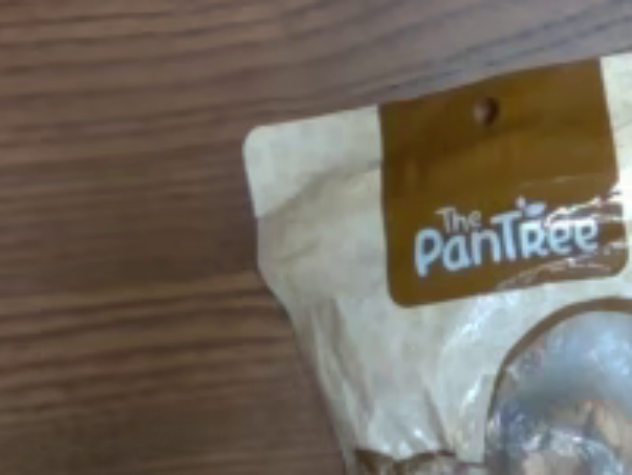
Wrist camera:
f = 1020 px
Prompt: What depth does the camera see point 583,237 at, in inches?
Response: Looks like 11.1 in.

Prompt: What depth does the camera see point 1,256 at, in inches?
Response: Looks like 13.4 in.

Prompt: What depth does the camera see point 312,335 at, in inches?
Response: Looks like 12.2 in.

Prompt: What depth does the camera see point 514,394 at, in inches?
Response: Looks like 11.3 in.

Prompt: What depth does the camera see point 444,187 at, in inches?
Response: Looks like 11.7 in.

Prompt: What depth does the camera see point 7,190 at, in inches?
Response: Looks like 13.3 in.

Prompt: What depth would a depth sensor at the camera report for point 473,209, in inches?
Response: Approximately 11.4 in.

